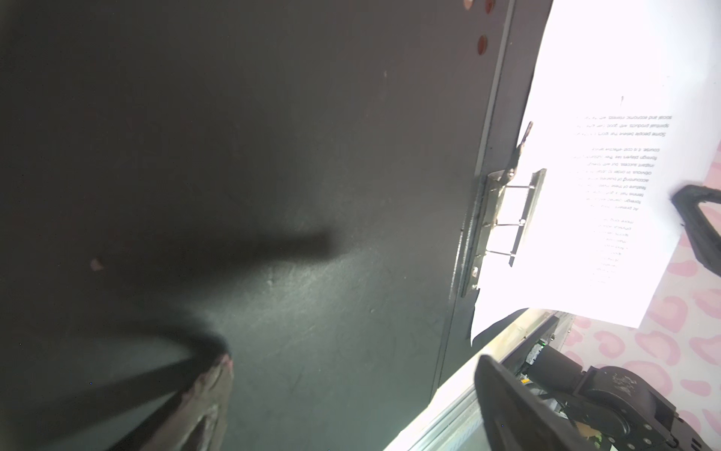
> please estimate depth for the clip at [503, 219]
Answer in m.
Relative to the camera, the clip at [503, 219] sits at a depth of 0.205 m.
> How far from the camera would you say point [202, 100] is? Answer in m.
In camera coordinates, point [202, 100] has a depth of 0.069 m.
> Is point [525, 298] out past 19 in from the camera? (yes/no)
no
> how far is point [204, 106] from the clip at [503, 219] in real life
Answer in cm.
The estimated distance from point [204, 106] to the clip at [503, 219] is 21.4 cm.
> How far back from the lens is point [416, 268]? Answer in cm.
From the viewpoint of this photo, point [416, 268] is 15.4 cm away.
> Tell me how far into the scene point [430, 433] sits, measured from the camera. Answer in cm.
Relative to the camera, point [430, 433] sits at a depth of 29.3 cm.
